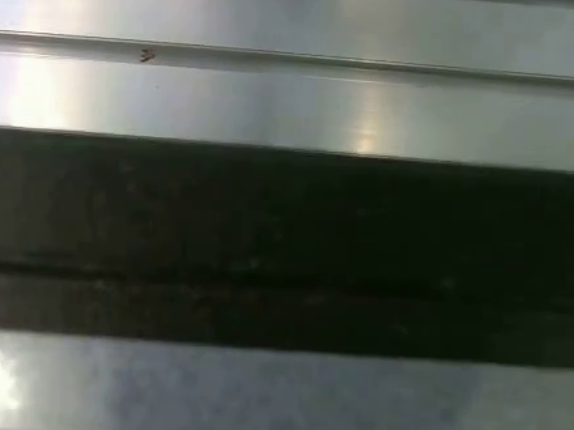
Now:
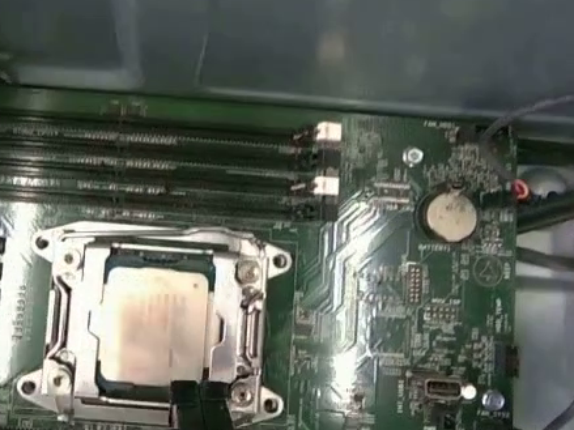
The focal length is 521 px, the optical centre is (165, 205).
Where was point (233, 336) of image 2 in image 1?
out of view
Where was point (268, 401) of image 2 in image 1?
out of view
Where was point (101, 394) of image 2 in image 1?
out of view
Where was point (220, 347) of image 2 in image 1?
out of view
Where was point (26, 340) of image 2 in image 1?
out of view
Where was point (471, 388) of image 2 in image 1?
out of view
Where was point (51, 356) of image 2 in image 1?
out of view
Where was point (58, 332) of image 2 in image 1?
out of view
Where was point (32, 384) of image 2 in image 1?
out of view
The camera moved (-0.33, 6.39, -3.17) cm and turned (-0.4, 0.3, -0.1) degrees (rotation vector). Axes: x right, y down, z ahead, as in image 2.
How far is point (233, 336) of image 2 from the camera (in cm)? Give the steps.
Same point in image 1: out of view, so can't triangulate
Estimated depth ≈ 19.6 cm
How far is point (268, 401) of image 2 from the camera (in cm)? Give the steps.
Same point in image 1: out of view, so can't triangulate
Estimated depth ≈ 20.2 cm
